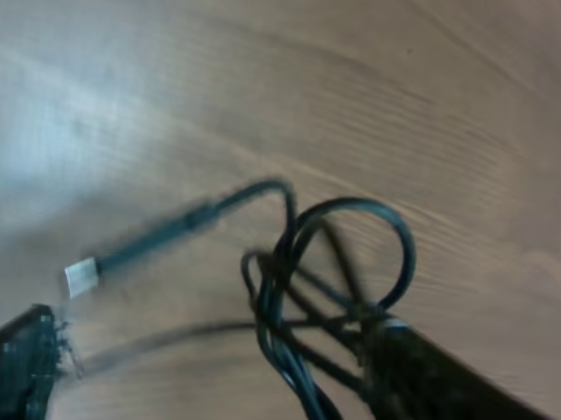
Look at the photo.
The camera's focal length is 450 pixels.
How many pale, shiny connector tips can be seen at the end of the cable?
Just one
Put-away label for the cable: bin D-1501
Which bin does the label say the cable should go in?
D-1501
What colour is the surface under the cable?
Greyish brown
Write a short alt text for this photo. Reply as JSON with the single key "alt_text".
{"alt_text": "A blurry close-up of a tangled dark cable with a plug on a wood-grain surface"}
Left or right: which way must the jaws travel to line up with the silver-tipped plug seen at [81, 277]?
left
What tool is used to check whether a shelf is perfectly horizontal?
A spirit level
